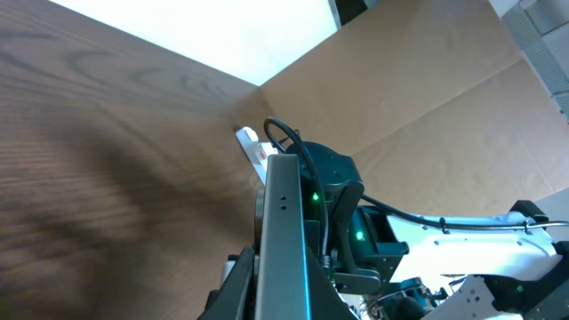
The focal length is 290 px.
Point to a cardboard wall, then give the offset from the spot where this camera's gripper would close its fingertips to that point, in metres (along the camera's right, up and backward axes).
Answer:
(426, 98), offset (0.460, 0.240, -0.851)

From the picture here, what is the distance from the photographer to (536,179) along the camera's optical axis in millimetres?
855

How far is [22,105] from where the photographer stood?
0.285m

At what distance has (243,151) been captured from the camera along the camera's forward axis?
695 mm

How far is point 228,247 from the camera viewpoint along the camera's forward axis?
456mm

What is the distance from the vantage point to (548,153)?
84.7 cm

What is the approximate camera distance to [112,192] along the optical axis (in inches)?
12.75

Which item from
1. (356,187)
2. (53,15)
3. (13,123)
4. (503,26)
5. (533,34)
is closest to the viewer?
(356,187)

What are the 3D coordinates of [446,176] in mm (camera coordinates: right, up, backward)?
(517, -51, -929)

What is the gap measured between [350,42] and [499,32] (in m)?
0.451

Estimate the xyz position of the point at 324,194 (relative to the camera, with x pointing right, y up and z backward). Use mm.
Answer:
(28, -24, -211)

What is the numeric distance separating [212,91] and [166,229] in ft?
1.476

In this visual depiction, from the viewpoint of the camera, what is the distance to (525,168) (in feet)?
2.831

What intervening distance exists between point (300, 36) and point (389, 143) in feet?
1.535

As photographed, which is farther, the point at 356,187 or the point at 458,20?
the point at 458,20

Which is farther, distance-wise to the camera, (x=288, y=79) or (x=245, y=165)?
(x=288, y=79)

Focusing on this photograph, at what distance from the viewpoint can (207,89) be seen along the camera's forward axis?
0.700 m

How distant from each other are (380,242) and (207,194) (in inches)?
11.95
